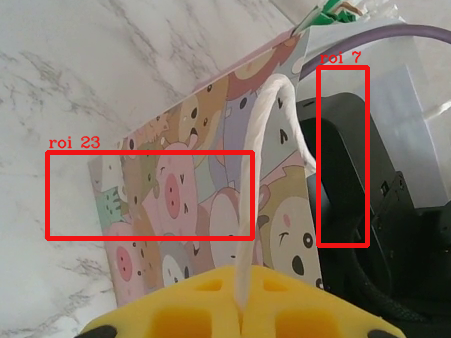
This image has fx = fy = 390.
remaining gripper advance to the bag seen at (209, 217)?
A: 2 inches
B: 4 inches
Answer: B
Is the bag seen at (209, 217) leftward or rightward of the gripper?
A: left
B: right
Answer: A
